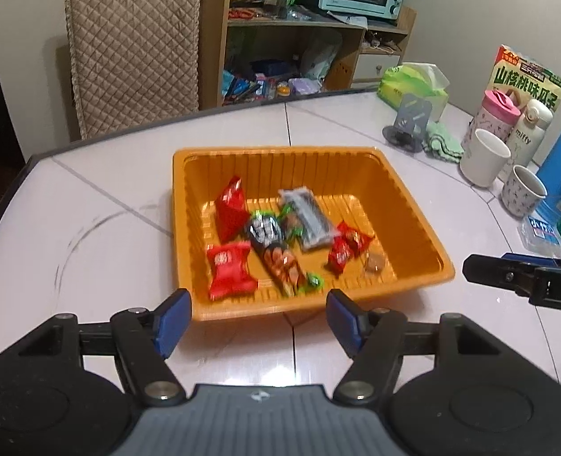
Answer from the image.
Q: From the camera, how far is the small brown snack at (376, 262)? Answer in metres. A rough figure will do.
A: 0.38 m
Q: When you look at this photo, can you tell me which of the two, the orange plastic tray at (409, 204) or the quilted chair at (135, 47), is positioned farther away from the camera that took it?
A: the quilted chair
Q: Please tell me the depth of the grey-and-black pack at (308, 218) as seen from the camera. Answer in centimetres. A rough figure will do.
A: 39 cm
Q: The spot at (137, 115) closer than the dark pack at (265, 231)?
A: no
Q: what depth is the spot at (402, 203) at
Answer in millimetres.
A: 388 mm
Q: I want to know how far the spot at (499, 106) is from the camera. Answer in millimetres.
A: 529 mm
